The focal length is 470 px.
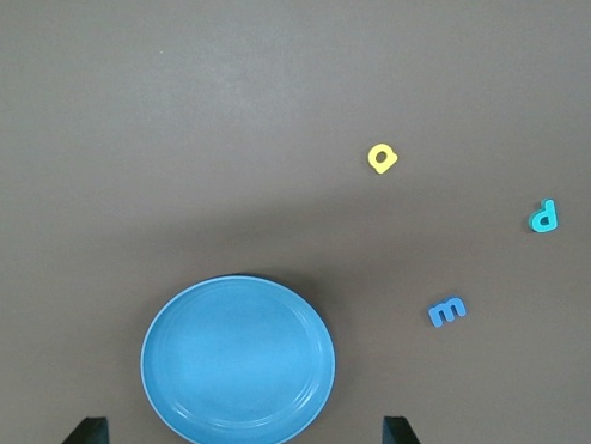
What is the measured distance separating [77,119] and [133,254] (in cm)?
13.8

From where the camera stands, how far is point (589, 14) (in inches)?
17.83

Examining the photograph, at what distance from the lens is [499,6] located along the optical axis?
0.445m

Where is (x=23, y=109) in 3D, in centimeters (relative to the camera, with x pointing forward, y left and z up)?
(42.7, 25.4, 10.5)

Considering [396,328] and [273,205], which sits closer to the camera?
[273,205]

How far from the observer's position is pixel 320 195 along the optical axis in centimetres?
46.3

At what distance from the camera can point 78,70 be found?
42.5 centimetres

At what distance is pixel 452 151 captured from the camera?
1.527 ft

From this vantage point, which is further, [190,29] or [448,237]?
[448,237]

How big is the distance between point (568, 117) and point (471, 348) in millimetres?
254

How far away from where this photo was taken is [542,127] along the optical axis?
0.468 meters

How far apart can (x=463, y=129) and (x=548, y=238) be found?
5.83 inches

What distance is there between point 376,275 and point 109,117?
304 mm

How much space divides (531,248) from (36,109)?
1.669ft

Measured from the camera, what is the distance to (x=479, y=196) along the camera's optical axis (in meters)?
0.475

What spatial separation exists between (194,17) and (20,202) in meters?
0.242

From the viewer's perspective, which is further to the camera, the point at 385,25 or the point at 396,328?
the point at 396,328

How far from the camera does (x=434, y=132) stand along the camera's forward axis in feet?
1.511

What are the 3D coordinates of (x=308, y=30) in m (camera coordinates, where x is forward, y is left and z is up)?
(0.436, -0.011, 0.175)

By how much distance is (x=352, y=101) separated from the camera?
0.450 m

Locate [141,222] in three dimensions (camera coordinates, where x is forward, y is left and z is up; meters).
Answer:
(0.454, 0.152, 0.000)
